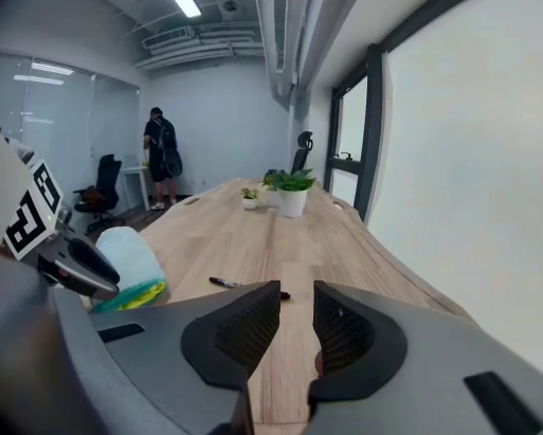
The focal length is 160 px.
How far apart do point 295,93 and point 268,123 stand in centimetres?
73.0

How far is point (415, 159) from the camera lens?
571 mm

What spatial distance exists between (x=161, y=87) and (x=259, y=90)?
83.17 inches

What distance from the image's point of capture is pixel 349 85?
1.063m

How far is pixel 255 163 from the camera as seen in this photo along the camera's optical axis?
9.445 ft

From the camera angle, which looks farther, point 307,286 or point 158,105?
point 158,105

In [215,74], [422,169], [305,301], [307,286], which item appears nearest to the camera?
[305,301]

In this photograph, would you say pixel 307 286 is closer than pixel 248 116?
Yes

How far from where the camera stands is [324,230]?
0.458 metres

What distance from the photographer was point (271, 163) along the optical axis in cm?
285.6

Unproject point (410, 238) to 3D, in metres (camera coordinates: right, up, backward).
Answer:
(0.706, -0.124, -0.643)

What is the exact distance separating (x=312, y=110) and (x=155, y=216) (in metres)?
2.857

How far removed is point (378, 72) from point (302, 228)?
1.141 metres

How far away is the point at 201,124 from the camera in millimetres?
2665

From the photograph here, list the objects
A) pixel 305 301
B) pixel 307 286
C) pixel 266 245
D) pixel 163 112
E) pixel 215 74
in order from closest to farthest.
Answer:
1. pixel 305 301
2. pixel 307 286
3. pixel 266 245
4. pixel 215 74
5. pixel 163 112

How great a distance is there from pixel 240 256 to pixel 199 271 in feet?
0.293

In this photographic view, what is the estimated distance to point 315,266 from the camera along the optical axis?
308 mm

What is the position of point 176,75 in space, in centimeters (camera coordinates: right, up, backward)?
(-201.2, 274.6, -229.9)

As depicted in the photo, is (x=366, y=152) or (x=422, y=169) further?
(x=366, y=152)

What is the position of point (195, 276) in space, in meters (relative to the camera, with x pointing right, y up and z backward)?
(-0.141, -0.109, -0.279)

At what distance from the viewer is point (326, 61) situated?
36.28 inches

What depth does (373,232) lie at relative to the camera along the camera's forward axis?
100.8 centimetres

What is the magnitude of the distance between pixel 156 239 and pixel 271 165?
2.696 metres
